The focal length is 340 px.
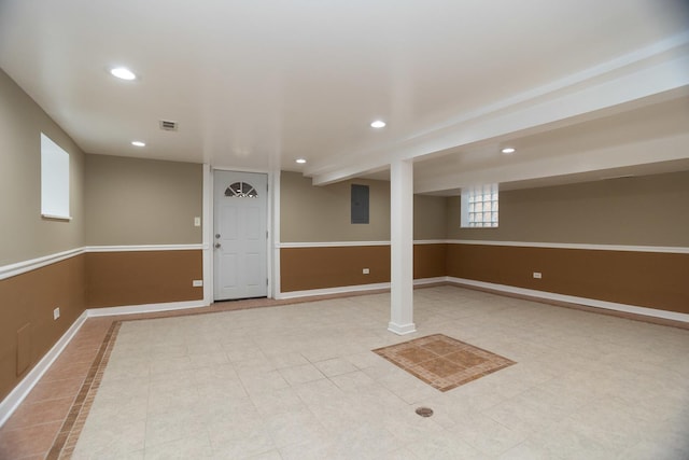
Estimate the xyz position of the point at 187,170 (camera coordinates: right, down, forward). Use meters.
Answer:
(-2.43, -0.92, 5.25)

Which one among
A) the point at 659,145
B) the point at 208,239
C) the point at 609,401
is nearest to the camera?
the point at 609,401

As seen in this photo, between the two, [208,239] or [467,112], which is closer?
[467,112]

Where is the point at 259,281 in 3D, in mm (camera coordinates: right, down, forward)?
(-1474, 901, 5914)

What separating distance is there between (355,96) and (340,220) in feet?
12.8

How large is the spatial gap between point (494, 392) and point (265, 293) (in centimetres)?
424

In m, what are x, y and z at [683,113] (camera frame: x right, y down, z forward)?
(2.89, -0.99, 2.90)

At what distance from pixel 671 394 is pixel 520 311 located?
2.52m

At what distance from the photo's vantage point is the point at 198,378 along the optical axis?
282cm

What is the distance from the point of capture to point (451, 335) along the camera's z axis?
3.94 m

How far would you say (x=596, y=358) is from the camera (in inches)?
128

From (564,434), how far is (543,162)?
3.61 m

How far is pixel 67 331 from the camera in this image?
3.67 meters

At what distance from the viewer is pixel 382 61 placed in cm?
213

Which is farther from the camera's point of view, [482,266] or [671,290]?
[482,266]

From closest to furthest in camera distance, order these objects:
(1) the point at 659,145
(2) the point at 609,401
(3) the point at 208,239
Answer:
(2) the point at 609,401, (1) the point at 659,145, (3) the point at 208,239

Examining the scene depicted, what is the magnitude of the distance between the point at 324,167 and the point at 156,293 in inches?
124

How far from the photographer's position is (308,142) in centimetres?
408

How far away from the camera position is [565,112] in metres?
2.44

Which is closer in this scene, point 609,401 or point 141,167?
point 609,401

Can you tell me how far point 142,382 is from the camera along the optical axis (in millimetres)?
2736

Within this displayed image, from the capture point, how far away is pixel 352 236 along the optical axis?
6598 millimetres

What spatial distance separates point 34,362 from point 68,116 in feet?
7.11
